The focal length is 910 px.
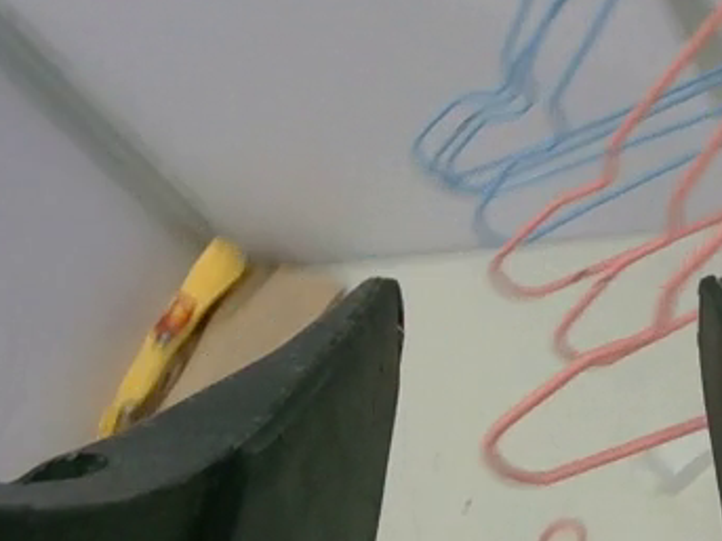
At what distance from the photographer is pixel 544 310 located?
84.3 cm

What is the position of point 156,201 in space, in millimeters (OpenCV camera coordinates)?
(-224, -82, 1105)

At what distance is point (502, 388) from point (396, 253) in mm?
258

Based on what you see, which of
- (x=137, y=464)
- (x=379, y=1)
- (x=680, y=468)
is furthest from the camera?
(x=379, y=1)

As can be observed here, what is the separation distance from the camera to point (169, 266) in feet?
3.744

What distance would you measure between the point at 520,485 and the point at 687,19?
1.355 feet

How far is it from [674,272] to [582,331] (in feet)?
0.321

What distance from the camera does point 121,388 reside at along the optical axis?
1.022m

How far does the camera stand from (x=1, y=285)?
3.273 ft

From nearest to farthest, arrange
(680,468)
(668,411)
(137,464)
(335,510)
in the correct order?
(137,464) → (335,510) → (680,468) → (668,411)

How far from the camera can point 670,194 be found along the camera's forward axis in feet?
2.562

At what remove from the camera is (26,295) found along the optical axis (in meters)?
1.016

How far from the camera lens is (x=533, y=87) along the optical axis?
75.2 centimetres

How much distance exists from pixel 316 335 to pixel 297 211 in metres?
0.926

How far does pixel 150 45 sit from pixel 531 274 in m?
0.426

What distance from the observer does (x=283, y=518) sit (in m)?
0.091

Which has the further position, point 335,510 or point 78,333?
point 78,333

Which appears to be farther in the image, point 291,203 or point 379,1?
point 291,203

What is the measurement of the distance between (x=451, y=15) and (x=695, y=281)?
1.005 ft

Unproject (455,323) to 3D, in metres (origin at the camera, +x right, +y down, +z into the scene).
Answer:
(0.096, 0.051, 0.905)

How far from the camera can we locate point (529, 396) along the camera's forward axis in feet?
2.588

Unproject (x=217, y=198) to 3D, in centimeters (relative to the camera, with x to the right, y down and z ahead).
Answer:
(-15.4, -8.3, 107.9)
